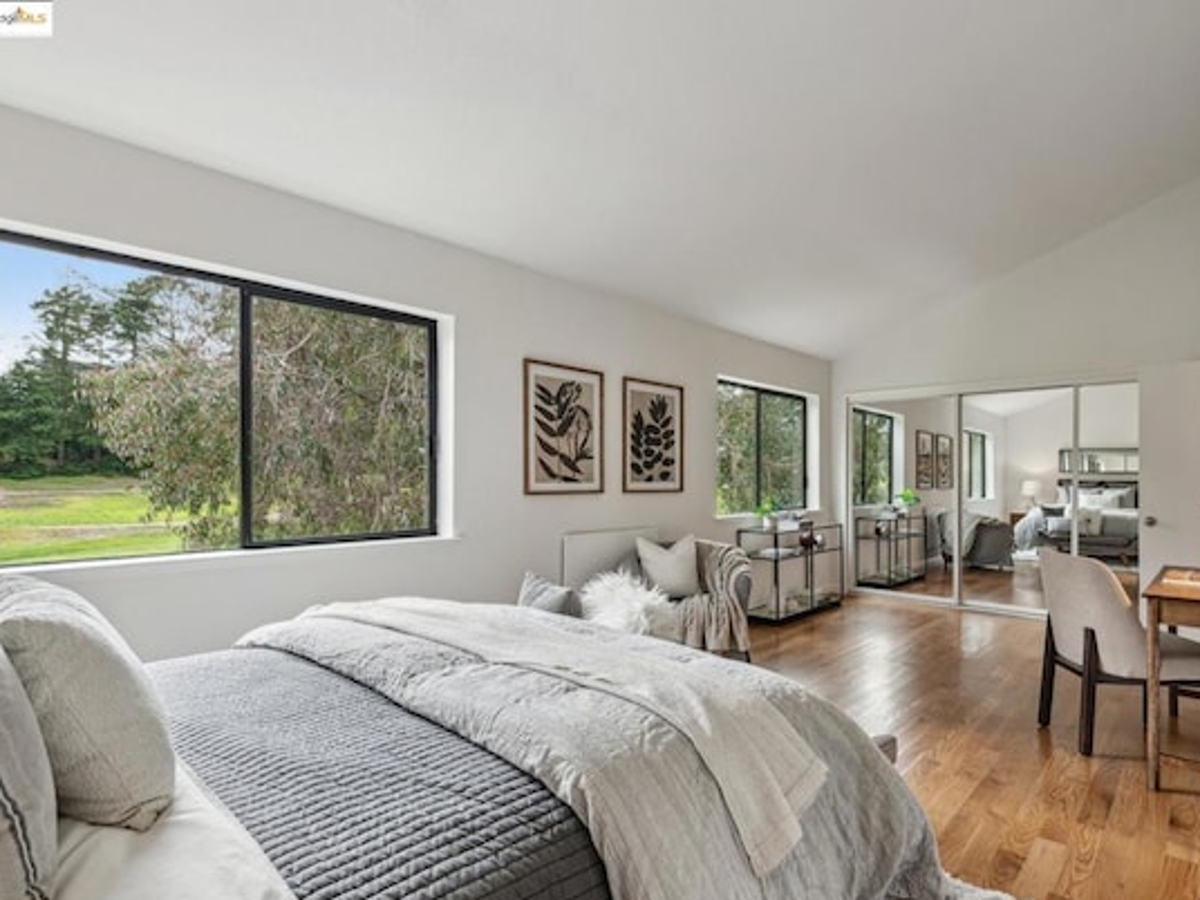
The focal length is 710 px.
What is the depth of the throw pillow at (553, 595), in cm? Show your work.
Edges: (518, 593), (582, 608)
Physical span ≈ 32.3 cm
Span in pixels = √((582 − 518)² + (608 − 593)²) = 66 px
Distance from the camera = focal length × physical span / span in pixels = 710 × 32.3 / 66 = 347.5 cm
